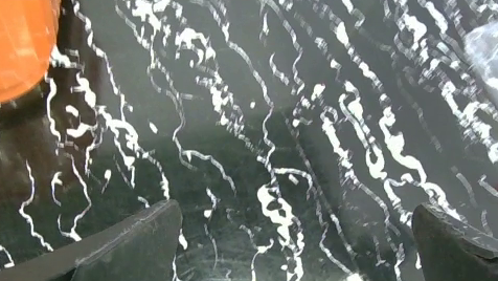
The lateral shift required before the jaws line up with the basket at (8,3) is 19 cm left.
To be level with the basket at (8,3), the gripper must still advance 16 cm.
